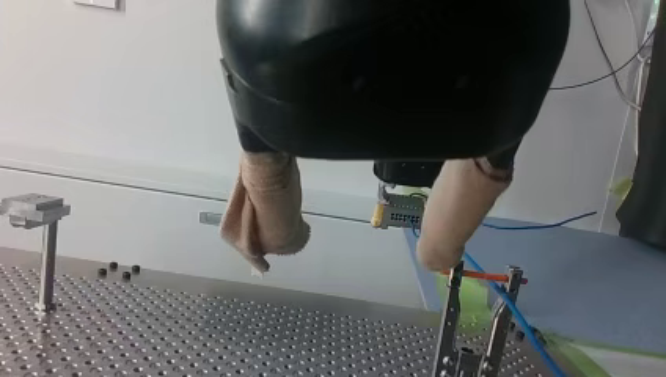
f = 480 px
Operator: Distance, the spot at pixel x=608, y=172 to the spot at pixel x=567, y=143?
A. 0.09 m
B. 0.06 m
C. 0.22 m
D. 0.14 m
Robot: D.
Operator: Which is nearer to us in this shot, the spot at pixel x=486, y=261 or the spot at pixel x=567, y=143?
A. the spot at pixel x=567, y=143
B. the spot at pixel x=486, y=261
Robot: B.
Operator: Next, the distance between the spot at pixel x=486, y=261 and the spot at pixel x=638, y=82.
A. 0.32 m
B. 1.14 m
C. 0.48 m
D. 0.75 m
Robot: D.
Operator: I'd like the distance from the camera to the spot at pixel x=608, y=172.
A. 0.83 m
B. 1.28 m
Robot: B.
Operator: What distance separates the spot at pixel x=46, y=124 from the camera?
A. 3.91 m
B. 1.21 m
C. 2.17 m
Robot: B.
